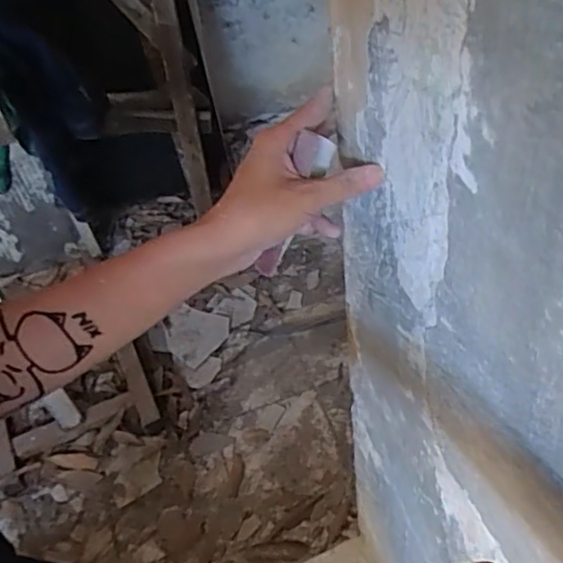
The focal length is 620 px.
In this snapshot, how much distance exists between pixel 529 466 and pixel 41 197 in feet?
6.69

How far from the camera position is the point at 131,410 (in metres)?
1.85

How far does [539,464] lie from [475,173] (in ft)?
0.52

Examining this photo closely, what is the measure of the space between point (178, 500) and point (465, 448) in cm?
139.2

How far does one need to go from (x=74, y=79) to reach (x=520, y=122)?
1.24 m

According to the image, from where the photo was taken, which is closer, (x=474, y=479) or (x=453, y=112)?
(x=453, y=112)

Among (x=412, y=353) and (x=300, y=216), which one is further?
(x=412, y=353)

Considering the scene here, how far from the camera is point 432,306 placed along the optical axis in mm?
386

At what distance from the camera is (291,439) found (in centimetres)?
174.1

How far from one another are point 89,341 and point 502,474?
0.26m

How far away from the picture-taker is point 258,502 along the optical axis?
1.64 meters

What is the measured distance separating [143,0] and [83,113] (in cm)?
86.9

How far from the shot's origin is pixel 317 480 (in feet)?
5.39

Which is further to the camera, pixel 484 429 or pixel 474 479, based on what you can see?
pixel 474 479

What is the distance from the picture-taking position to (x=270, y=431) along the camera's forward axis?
177.0 centimetres

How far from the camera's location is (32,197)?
2121mm

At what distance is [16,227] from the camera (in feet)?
7.03

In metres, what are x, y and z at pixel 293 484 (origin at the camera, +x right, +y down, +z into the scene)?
(0.043, 0.548, 1.652)

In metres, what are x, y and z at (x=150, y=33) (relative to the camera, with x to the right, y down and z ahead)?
(-0.382, -0.760, 2.017)

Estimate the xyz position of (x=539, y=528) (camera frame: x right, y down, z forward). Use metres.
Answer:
(0.150, 0.143, 0.331)

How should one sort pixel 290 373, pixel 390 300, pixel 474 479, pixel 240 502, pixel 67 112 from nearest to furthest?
pixel 474 479, pixel 390 300, pixel 67 112, pixel 240 502, pixel 290 373

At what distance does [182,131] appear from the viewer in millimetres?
2072

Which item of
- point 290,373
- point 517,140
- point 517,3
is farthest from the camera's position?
point 290,373
